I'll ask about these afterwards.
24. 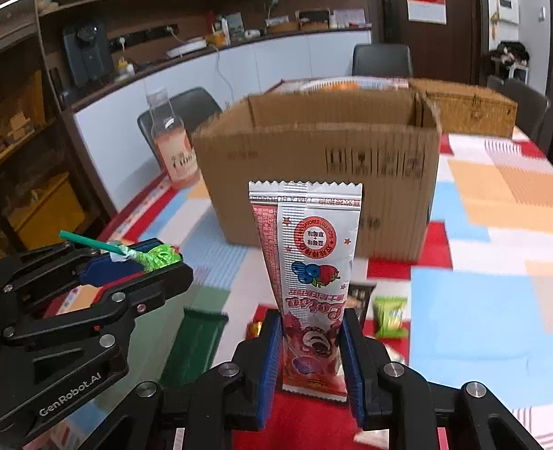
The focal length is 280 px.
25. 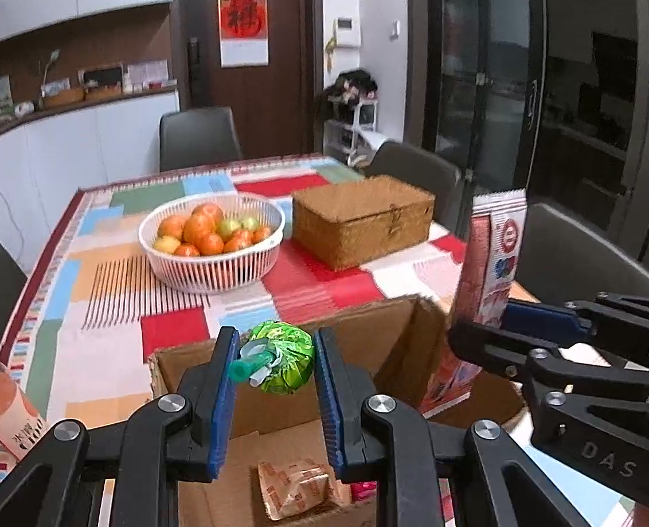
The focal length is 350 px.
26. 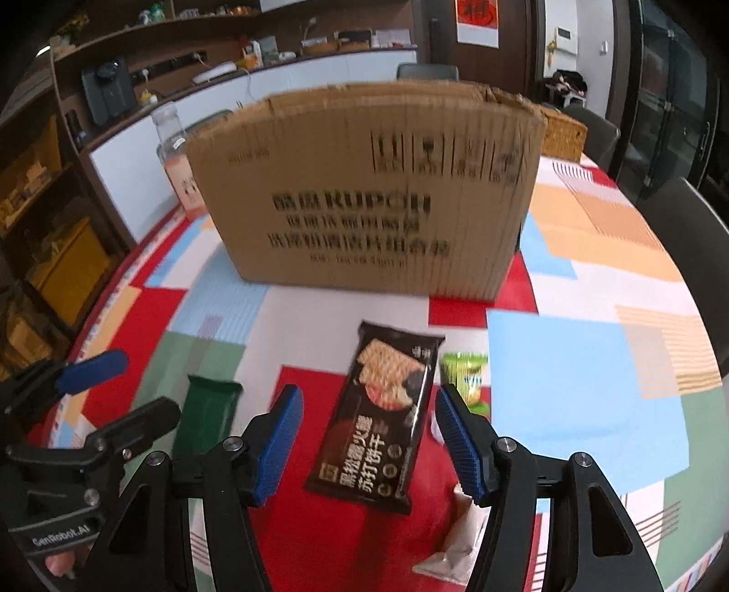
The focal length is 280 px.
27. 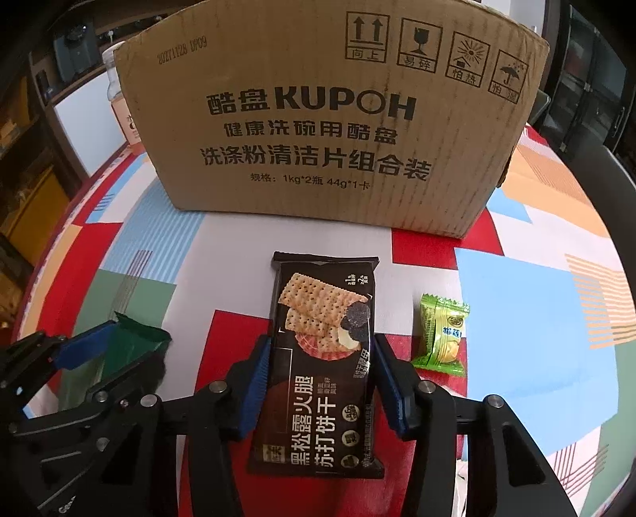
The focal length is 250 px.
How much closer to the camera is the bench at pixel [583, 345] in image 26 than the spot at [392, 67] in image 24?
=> 123.8 cm.
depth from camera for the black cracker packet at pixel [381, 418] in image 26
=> About 15.2 cm.
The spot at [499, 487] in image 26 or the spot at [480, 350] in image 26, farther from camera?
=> The spot at [480, 350] in image 26.
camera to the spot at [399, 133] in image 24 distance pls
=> About 18.8 cm.
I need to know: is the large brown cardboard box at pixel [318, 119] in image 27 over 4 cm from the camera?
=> Yes.
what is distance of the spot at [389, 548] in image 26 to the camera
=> About 11.0 cm.
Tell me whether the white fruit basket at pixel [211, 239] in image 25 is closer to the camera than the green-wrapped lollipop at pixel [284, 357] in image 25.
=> No.
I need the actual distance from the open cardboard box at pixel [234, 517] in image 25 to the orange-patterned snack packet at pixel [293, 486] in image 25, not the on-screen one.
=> About 6.5 cm.
